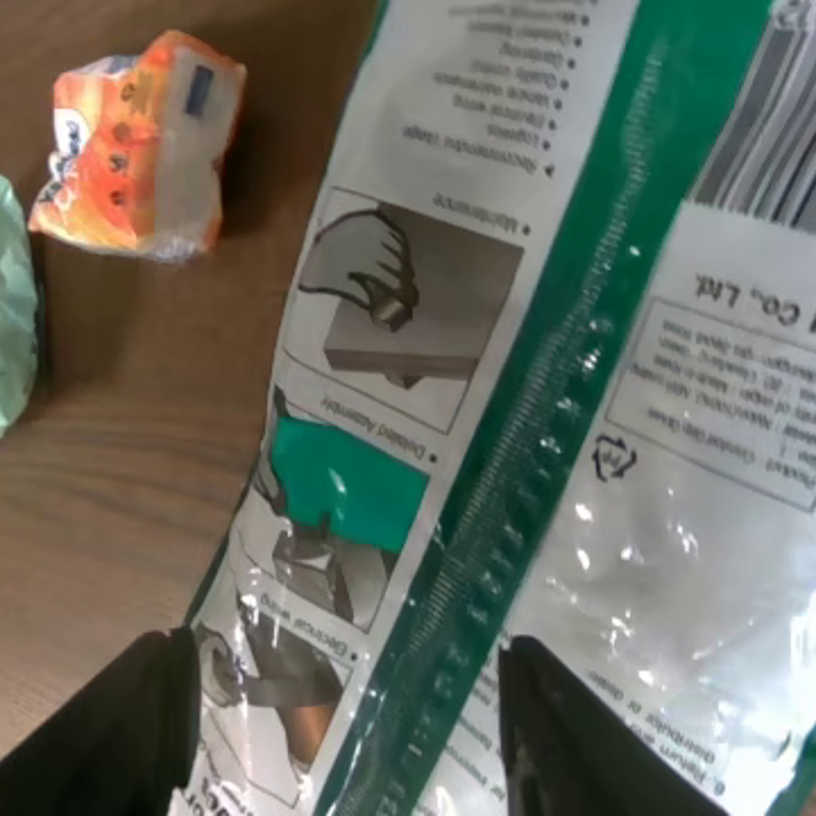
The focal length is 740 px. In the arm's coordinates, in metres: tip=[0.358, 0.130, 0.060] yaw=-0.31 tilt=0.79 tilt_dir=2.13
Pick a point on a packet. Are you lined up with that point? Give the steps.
Packet: at (669, 309)
Where the gripper would land if lowered straight down: (507, 603)
Error right in the image ≈ 0.031 m
Error up in the image ≈ 0.052 m
Image right, in the arm's axes = (cos(yaw), sin(yaw)) = (cos(-0.31), sin(-0.31)) = (0.952, -0.305)
Image up, in the arm's axes = (-sin(yaw), cos(yaw)) = (0.305, 0.952)
Move = error right × image right + error up × image up = 0.031 × (0.952, -0.305) + 0.052 × (0.305, 0.952) = (0.045, 0.040) m
New position = tip + move = (0.358, 0.130) + (0.045, 0.040) = (0.403, 0.170) m
Distance to move = √(0.045² + 0.040²) = 0.060 m
Lined up (within 0.02 m)? 0.060 ≥ 0.02, so no
